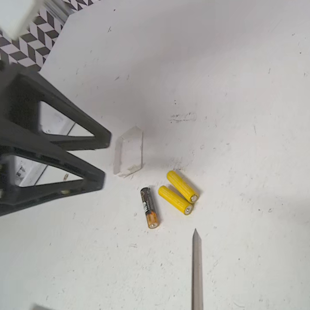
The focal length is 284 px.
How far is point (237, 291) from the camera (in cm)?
20.9
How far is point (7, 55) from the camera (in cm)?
68.8
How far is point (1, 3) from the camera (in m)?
0.150
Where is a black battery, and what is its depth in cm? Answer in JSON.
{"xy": [148, 207], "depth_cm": 28.5}
